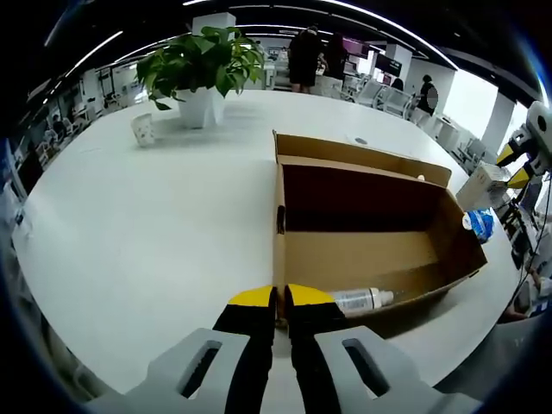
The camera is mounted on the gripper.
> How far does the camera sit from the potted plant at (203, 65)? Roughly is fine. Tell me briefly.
It's roughly 29cm from the lens.
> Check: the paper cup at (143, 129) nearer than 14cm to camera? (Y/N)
N
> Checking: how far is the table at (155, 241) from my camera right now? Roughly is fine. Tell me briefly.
Depth: 21cm.
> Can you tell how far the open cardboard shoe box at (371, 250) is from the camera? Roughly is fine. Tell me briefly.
That's 23cm.
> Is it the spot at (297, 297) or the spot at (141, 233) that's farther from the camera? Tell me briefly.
The spot at (141, 233) is deeper.
